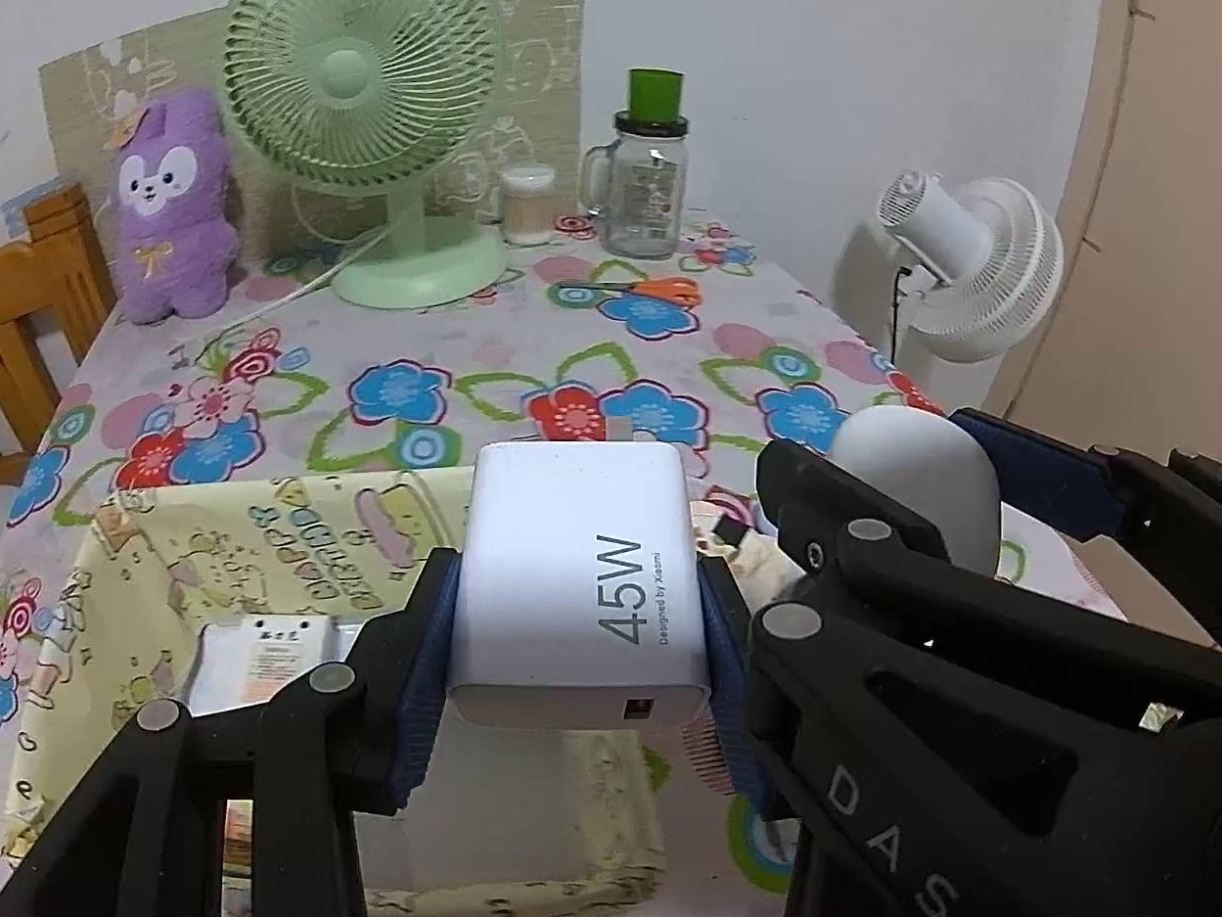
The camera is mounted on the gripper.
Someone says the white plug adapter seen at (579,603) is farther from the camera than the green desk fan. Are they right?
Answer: No
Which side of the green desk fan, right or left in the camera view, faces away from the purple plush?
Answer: Right
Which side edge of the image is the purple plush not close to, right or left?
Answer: Right
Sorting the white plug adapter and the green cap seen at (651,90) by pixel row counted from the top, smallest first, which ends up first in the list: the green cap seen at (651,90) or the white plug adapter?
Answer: The green cap
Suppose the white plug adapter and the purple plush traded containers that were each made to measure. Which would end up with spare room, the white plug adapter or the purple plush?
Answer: The white plug adapter
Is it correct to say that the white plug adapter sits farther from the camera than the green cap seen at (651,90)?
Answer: No
